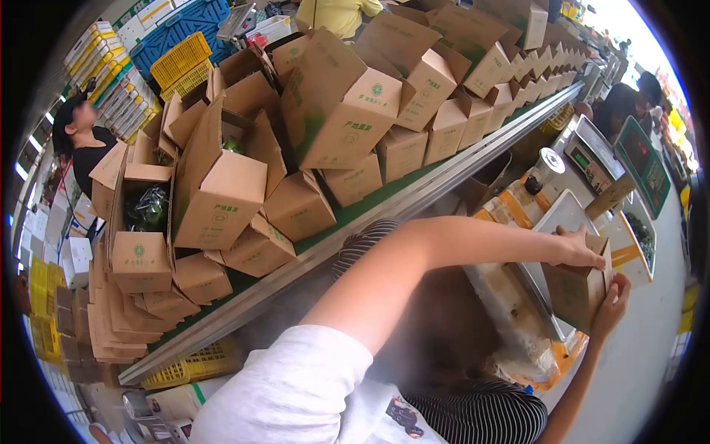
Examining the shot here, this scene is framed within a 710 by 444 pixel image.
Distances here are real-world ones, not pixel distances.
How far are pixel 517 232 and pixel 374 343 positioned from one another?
20.4 cm

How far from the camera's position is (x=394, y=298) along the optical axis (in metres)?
0.21

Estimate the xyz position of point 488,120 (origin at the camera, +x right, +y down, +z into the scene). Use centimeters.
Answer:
(31.2, -24.5, 44.2)

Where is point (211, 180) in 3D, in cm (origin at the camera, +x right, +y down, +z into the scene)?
(-15.4, -4.4, 19.6)

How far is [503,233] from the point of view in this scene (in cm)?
22.5

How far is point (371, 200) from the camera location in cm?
48.6

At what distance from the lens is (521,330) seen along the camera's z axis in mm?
391

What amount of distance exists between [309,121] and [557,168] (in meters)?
0.59

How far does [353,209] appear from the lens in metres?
0.48

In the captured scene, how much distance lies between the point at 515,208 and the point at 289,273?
0.59m

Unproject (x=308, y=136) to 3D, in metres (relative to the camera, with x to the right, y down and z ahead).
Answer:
(-0.067, -0.113, 0.278)

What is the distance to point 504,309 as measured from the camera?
0.43 meters

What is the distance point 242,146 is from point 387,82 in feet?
0.80

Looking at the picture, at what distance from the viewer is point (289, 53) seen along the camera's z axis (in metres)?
0.30

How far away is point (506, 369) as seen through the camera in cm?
48.8

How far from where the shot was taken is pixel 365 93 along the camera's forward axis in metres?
0.23
